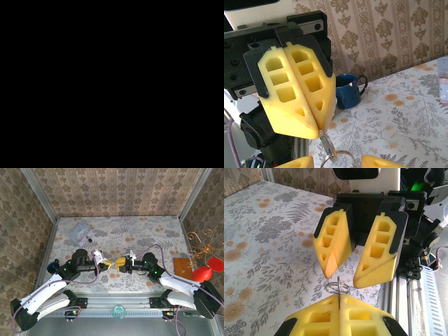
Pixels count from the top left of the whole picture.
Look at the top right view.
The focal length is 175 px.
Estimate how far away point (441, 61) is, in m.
0.481
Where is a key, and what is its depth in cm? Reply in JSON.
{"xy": [328, 141], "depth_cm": 10.7}
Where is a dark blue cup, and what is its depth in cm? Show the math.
Pixel: (348, 90)
Opposite edges: (351, 74), (351, 107)
Size in the image = 107 - 74 = 33 px
Actual size ≈ 10.5 cm
Distance from the camera = focal length × actual size / size in the image = 175 × 10.5 / 33 = 55.7 cm
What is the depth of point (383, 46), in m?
0.699
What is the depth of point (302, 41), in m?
0.128
